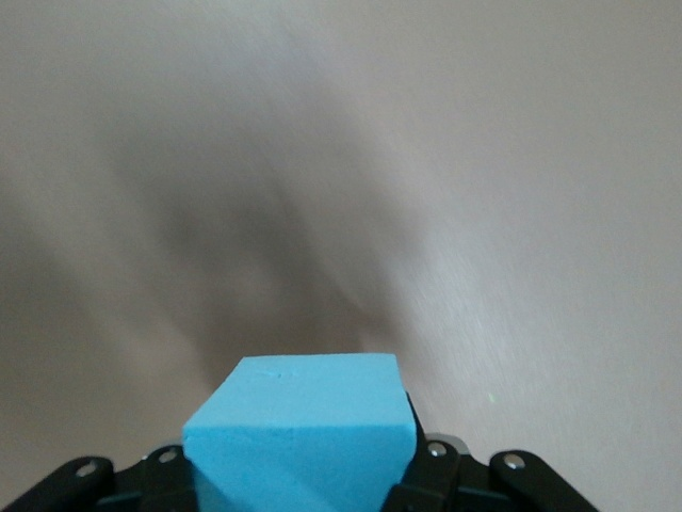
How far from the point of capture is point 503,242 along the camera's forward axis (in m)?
0.194

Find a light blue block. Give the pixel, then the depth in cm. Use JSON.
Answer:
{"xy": [301, 432], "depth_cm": 10.4}

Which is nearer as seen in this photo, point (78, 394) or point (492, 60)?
point (492, 60)

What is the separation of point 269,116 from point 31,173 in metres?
0.124

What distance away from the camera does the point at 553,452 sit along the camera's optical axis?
199 mm

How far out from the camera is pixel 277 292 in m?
0.202

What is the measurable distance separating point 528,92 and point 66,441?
11.30 inches

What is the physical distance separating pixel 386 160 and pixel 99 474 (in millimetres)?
159

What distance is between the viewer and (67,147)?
20.3 centimetres

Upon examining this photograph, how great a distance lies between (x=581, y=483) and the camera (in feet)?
0.651

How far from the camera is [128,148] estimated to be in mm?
202

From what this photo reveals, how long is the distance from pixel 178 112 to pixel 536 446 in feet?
0.781

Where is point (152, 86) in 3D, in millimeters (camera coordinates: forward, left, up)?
(199, 93, 83)

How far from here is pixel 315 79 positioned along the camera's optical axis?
7.67 inches

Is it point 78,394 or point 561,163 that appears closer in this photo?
point 561,163

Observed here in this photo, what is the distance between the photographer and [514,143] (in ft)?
0.627

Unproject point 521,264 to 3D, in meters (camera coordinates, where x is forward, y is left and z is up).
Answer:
(0.194, -0.084, -0.003)
